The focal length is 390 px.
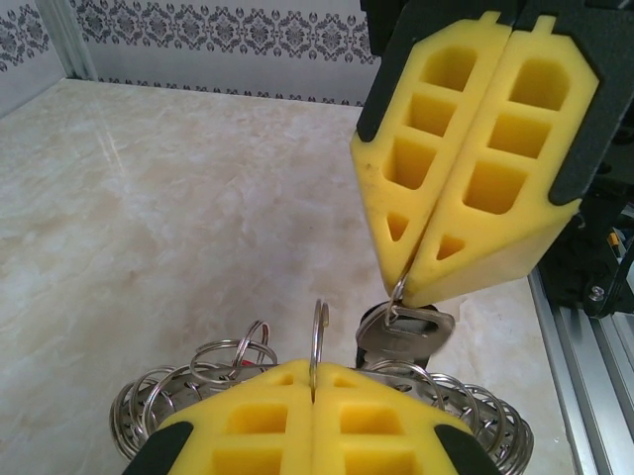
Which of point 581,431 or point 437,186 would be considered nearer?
point 437,186

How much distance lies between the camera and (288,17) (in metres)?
0.604

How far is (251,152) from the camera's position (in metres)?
0.507

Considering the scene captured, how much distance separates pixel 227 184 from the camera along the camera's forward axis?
0.458 meters

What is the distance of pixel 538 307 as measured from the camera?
13.24 inches

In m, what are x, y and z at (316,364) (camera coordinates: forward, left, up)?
(0.088, -0.001, -0.028)

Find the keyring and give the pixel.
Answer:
[173,397]

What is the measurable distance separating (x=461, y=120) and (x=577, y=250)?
1.128 feet

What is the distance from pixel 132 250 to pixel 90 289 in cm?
5.3

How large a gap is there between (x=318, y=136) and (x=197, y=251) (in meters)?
0.252

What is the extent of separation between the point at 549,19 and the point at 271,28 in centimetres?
62.5

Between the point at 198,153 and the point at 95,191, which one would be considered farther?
the point at 198,153

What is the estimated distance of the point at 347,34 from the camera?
23.78 inches

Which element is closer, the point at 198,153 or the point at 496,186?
the point at 496,186

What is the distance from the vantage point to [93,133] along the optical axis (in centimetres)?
54.1

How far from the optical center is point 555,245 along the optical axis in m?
0.370

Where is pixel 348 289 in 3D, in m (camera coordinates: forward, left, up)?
(0.349, -0.034, -0.044)

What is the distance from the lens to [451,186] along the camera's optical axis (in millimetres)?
84
